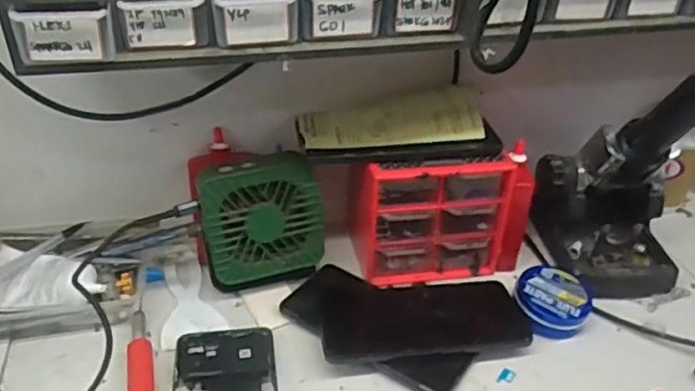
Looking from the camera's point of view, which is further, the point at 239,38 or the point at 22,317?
the point at 22,317

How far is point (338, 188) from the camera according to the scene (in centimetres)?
64.3

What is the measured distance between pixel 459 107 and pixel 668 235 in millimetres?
259

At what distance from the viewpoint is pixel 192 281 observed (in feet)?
1.853

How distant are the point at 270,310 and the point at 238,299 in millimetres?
35

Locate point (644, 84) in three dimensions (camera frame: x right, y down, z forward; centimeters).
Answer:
(29.8, -11.1, 63.4)

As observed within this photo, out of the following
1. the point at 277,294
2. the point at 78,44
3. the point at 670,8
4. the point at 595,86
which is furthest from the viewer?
the point at 595,86

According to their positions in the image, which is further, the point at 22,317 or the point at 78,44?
the point at 22,317

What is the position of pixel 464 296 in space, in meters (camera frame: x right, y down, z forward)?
(0.104, 0.090, 0.562)

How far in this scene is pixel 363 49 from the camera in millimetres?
425

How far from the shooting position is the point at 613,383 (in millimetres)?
484

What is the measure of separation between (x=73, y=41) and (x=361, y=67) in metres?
0.255

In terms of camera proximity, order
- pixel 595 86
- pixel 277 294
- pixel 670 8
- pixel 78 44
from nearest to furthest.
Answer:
pixel 78 44, pixel 670 8, pixel 277 294, pixel 595 86

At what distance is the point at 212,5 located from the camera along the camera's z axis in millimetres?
383

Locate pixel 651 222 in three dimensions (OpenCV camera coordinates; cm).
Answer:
(29.6, 2.6, 61.6)

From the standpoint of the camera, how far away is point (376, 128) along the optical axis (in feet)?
1.745

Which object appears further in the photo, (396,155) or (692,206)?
(692,206)

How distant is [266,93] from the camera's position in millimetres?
551

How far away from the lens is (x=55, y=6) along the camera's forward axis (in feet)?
1.189

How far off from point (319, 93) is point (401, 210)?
0.411 feet

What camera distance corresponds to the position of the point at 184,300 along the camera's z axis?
54.6cm

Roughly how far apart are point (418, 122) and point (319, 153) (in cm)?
8.9

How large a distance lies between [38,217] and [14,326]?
0.335 ft
